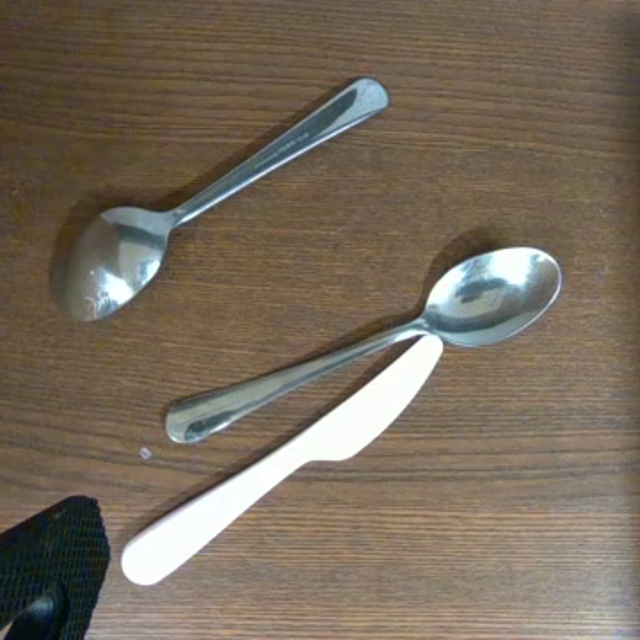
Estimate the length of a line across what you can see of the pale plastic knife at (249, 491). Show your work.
Actual span ≈ 17.2 cm
Edge pixels: (126, 577), (435, 363)
Span in pixels = √((435 − 126)² + (577 − 363)²) = 376 px
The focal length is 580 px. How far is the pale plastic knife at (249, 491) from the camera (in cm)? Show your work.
Distance = focal length × actual span ÷ span in pixels = 580 × 17.2 ÷ 376 = 26.5 cm
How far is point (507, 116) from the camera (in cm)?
29.3
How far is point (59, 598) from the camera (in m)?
0.08
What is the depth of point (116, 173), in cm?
28.1
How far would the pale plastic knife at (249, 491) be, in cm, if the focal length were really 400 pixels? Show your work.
Distance = focal length × actual span ÷ span in pixels = 400 × 17.2 ÷ 376 = 18.3 cm
